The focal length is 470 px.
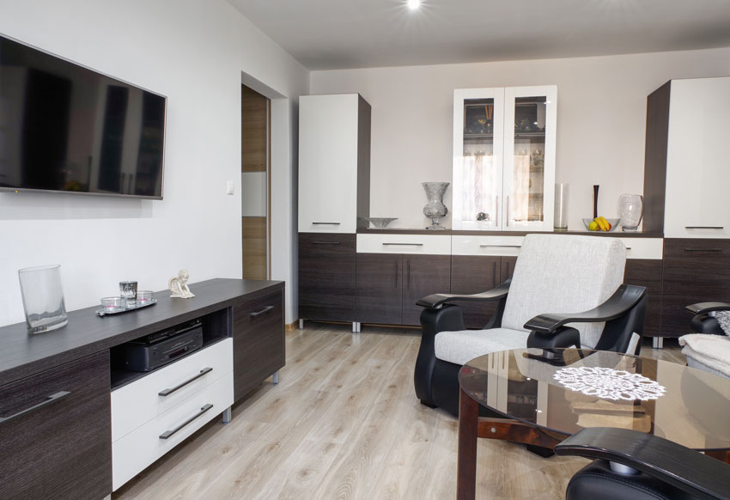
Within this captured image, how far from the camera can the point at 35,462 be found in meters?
1.27

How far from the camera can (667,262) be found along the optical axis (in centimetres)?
370

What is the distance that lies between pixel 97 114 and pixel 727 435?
7.94ft

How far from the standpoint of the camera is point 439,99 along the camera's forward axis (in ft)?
14.9

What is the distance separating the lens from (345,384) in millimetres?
2879

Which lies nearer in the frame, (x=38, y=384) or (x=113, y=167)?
(x=38, y=384)

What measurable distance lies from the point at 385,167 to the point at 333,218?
88 centimetres

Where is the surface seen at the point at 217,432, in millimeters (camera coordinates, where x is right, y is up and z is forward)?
(-691, -856, 2211)

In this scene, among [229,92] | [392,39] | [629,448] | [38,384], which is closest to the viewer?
[629,448]

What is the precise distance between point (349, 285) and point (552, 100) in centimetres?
232

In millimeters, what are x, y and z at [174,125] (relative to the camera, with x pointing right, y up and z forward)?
(-1073, 705, 2658)

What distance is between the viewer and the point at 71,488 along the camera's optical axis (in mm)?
1395

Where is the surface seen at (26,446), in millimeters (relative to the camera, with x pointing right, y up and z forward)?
(-894, -518, 1243)

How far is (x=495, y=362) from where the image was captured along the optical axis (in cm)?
173

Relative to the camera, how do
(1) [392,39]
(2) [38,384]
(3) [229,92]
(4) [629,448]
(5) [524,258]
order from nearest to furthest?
(4) [629,448] < (2) [38,384] < (5) [524,258] < (3) [229,92] < (1) [392,39]

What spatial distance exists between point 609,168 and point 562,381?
337 centimetres

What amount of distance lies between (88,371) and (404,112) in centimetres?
382

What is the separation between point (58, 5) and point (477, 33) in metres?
2.88

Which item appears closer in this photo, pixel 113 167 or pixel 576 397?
pixel 576 397

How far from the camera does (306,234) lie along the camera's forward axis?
4.23m

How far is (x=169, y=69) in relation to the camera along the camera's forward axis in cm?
260

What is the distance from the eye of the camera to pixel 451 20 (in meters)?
3.47

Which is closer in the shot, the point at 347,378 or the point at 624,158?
the point at 347,378
